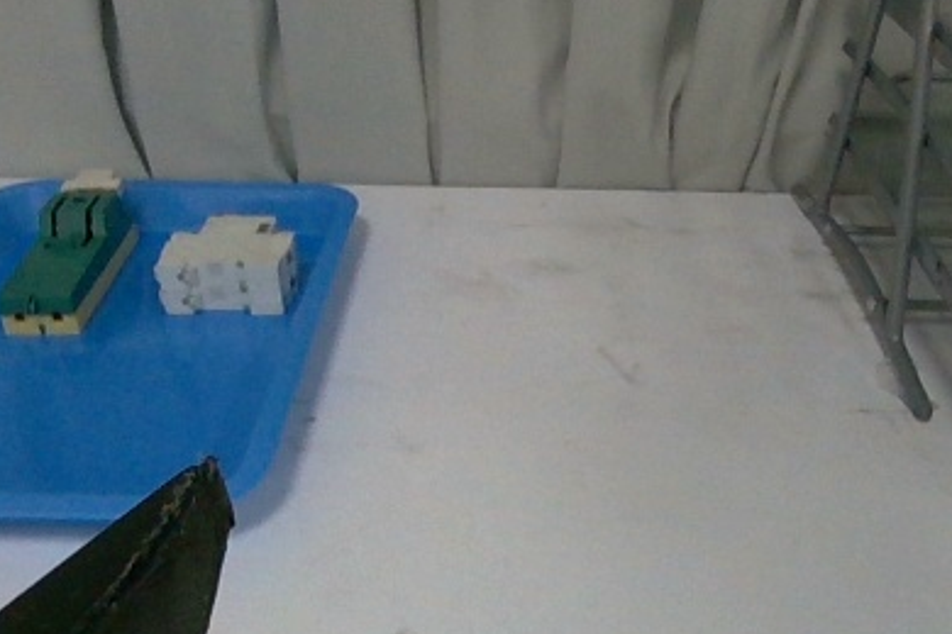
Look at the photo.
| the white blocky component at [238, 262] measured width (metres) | 0.082 |
